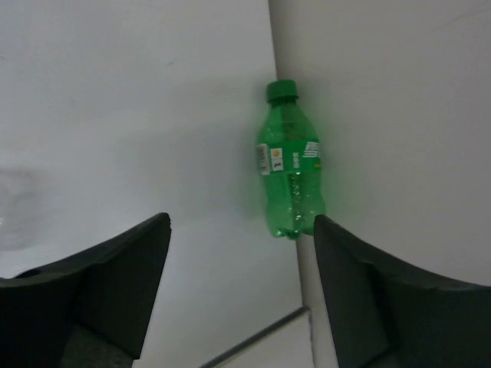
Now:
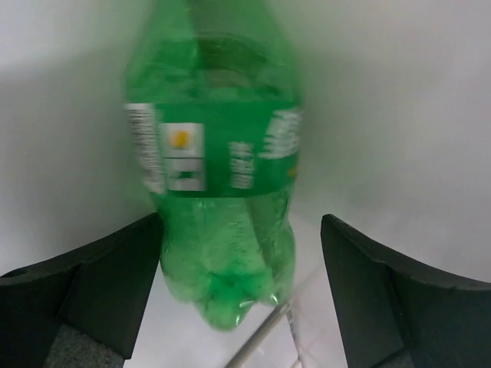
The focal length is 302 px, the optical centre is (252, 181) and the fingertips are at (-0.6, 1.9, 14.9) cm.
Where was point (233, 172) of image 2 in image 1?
[293, 162]
